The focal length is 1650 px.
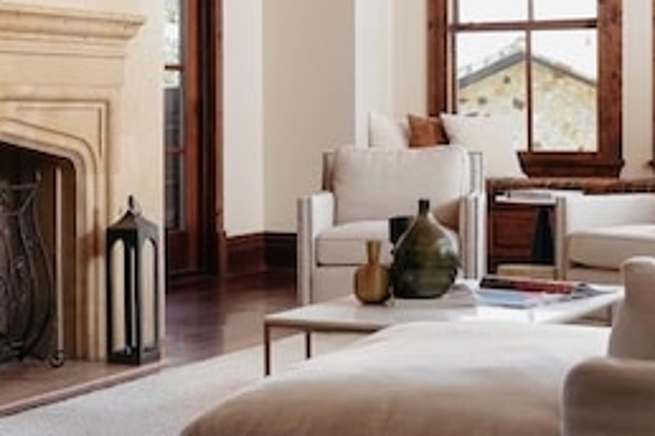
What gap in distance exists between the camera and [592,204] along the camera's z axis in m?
7.39

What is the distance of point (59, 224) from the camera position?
20.3 feet

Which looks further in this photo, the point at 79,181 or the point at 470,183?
the point at 470,183

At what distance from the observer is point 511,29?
32.4 feet

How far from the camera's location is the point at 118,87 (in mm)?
6221

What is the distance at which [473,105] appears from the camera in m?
10.0

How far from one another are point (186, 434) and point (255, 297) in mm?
5431

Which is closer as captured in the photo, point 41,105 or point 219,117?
point 41,105

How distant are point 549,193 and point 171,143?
7.49 ft

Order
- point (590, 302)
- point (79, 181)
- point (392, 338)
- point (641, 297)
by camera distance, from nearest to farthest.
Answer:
1. point (641, 297)
2. point (392, 338)
3. point (590, 302)
4. point (79, 181)

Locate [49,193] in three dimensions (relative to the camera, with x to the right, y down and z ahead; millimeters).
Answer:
(-1047, -91, 6199)

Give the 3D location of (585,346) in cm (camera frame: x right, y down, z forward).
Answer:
(55, 27, 355)

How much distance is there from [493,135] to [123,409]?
167 inches

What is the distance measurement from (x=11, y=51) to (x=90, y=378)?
1.20 metres

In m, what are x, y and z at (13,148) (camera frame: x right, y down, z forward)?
(-1.18, -0.26, 6.17)

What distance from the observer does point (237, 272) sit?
9.51 meters

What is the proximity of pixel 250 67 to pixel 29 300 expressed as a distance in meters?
3.74

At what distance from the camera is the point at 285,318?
4898 mm

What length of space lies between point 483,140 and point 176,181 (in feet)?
5.67

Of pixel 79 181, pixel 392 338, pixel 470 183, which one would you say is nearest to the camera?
pixel 392 338

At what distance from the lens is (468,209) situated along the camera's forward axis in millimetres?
6802

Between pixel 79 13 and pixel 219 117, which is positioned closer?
pixel 79 13

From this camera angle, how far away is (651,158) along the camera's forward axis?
949 cm
